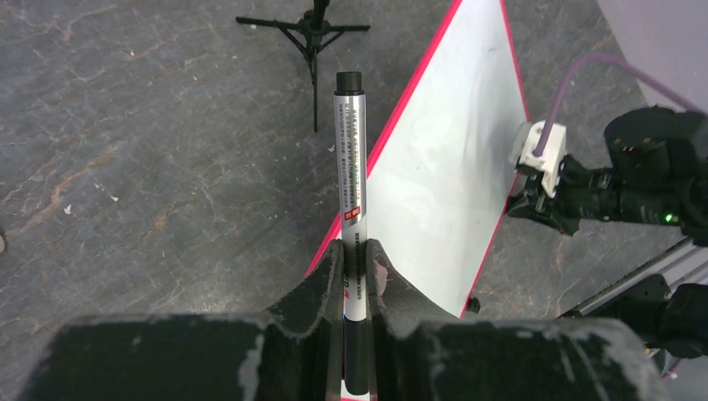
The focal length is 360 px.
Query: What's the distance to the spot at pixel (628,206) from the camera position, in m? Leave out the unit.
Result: 0.359
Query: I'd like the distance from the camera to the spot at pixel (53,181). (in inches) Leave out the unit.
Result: 15.9
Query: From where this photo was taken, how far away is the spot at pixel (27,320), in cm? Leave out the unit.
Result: 37.5
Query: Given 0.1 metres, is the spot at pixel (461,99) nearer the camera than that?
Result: nope
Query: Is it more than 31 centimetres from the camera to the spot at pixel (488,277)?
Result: yep
